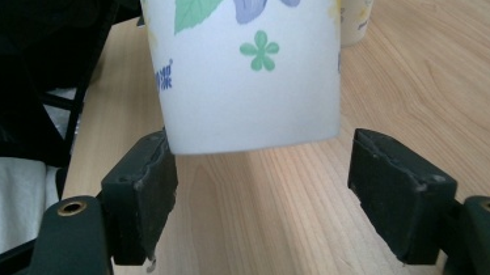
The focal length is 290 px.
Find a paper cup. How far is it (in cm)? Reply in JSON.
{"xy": [244, 32], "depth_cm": 6.8}
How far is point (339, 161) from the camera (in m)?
0.216
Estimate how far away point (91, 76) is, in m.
0.358
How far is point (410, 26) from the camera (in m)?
0.300
